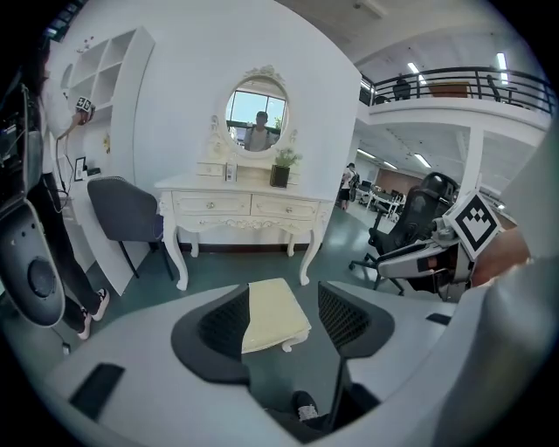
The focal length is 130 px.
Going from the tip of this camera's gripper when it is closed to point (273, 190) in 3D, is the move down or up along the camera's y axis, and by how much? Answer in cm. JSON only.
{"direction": "up", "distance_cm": 20.6}

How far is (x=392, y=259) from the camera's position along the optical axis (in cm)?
15.5

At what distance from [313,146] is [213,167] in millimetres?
799

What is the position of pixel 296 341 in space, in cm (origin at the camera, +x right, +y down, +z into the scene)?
(6.6, 52.6, 45.3)

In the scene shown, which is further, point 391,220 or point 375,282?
point 391,220

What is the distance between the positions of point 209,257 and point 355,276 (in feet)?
4.925

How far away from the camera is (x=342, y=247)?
1.754m

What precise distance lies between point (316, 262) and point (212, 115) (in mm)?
1588

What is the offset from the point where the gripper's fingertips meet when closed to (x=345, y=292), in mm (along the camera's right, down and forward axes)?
(31, -10, -40)

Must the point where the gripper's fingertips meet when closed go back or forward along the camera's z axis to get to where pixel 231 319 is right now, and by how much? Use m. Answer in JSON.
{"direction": "back", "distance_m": 0.043}

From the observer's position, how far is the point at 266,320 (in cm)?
39.5

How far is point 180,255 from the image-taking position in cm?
69.9

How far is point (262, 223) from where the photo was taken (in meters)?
0.734

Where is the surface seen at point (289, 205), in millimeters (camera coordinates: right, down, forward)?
(44, -82, 710)

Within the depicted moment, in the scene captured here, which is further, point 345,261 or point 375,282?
point 345,261

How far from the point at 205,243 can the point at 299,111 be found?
1383 mm

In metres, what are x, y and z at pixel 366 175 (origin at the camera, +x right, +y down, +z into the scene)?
(4.123, -2.224, 5.596)

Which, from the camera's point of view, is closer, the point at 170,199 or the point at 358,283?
the point at 170,199

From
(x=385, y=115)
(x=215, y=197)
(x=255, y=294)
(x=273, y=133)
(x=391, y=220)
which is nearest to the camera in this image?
(x=255, y=294)

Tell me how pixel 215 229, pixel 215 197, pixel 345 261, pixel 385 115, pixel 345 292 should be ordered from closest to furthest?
pixel 345 292 < pixel 215 197 < pixel 215 229 < pixel 345 261 < pixel 385 115

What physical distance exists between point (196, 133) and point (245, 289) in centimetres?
108.4

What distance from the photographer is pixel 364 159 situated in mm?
5211

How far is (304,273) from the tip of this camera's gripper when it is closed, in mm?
1006

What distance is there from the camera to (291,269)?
1.221 metres

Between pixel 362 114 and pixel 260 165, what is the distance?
11.106 ft

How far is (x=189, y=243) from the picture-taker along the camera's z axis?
108.9 cm

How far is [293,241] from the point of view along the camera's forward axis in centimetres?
129.2
